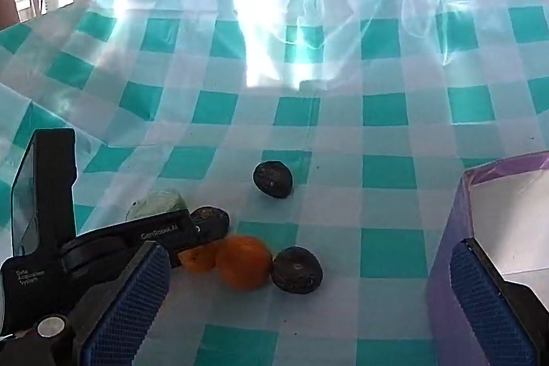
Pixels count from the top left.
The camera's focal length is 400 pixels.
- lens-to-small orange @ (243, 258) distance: 11.1 in
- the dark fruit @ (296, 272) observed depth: 11.0 in
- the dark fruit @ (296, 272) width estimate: 1.5 in
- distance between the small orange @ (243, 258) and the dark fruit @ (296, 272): 1.6 in
